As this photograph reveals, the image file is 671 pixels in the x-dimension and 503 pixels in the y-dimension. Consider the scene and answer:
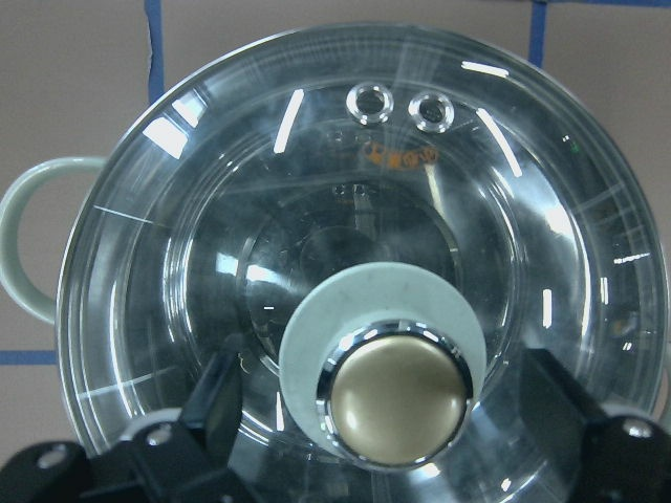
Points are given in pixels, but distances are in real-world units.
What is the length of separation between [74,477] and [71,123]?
27.5 cm

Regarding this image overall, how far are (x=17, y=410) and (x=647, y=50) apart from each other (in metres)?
0.485

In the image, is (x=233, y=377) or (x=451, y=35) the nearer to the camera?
(x=233, y=377)

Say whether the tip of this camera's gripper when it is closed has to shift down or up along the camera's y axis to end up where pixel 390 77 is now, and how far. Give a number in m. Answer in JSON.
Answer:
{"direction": "up", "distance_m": 0.093}

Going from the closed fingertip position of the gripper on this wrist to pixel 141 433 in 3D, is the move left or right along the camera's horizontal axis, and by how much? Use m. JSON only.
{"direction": "left", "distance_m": 0.054}

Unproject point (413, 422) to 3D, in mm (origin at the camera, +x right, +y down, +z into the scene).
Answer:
(19, 48, 137)

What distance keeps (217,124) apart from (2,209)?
3.64 inches

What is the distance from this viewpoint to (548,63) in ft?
1.046

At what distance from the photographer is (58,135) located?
306 millimetres

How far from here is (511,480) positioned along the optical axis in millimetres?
203

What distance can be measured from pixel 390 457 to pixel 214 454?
0.172 feet

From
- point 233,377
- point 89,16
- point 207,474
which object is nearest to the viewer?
point 207,474

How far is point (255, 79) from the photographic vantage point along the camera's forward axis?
176 millimetres

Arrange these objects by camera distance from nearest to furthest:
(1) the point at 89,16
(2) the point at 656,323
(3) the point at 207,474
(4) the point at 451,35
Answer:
(3) the point at 207,474 < (4) the point at 451,35 < (2) the point at 656,323 < (1) the point at 89,16

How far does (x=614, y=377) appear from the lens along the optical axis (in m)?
0.201

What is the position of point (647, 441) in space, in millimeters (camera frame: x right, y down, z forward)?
(61, 39, 99)

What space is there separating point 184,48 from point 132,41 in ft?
0.102

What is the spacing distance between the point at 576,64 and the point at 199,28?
0.794ft

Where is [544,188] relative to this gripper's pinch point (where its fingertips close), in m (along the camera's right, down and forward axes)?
(0.062, -0.061, 0.020)

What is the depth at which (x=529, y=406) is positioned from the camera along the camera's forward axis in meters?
0.130

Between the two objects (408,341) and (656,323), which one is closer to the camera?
(408,341)

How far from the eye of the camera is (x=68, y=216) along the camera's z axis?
1.031ft

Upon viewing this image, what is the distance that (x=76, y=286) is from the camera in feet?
0.603

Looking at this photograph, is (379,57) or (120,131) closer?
(379,57)

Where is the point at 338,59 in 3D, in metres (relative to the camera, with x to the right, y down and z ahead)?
(-0.002, -0.061, 0.157)

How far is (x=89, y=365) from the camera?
188mm

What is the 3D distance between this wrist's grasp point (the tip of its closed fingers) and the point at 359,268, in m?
0.033
